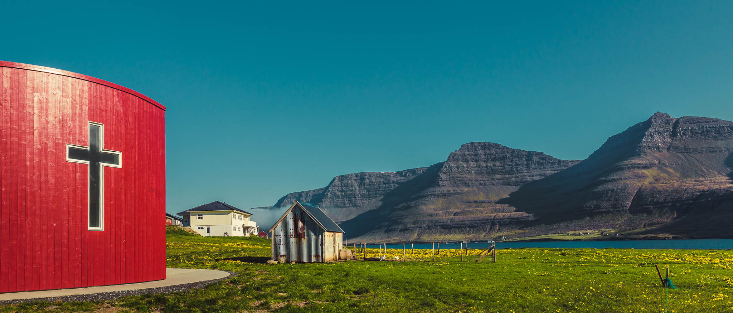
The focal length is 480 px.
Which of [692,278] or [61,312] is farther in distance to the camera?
[692,278]

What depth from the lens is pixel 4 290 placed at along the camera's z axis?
19719 mm

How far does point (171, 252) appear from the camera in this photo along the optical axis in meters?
50.2

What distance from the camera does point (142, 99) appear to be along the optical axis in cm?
2553

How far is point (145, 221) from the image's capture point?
2489 cm

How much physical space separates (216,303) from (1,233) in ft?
30.7

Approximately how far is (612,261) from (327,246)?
25.7 metres

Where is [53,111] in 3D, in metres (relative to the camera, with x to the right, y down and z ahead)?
(-13.92, -2.02, 21.27)

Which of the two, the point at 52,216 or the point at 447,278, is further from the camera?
the point at 447,278

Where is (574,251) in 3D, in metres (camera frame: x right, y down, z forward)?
(26.70, 12.23, 61.53)

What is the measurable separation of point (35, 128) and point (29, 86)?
1.91 m

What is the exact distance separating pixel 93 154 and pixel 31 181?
2740mm

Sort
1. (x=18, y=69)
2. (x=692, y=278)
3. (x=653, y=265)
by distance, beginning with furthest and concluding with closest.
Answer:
(x=653, y=265), (x=692, y=278), (x=18, y=69)

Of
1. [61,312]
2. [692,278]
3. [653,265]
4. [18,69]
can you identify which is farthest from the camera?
[653,265]

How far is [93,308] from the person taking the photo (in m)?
17.0

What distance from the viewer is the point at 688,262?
40.6 metres

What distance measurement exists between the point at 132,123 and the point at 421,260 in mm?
33239

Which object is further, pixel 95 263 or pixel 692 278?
pixel 692 278

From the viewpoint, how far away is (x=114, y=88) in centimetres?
2372

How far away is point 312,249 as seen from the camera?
140 feet

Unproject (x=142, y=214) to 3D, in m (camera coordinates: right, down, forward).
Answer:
(-11.54, 3.00, 24.64)

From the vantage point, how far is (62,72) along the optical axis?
2178 cm

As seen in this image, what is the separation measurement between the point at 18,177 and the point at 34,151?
4.13 ft
